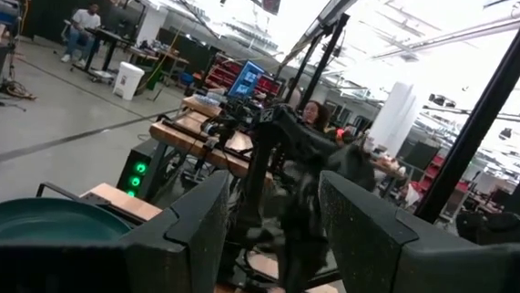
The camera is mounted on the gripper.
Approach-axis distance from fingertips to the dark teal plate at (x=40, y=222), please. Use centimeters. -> 22.1 centimeters
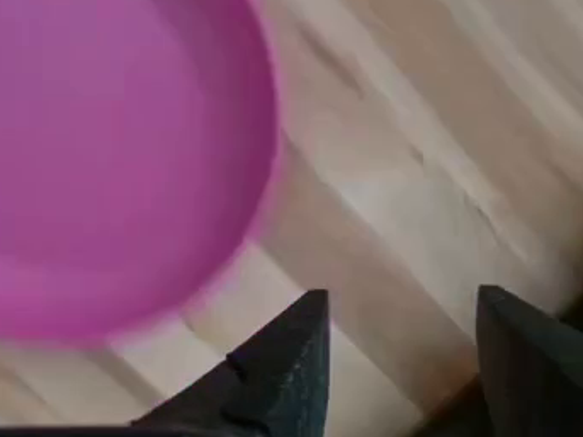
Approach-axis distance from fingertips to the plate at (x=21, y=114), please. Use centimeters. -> 13.8 centimeters
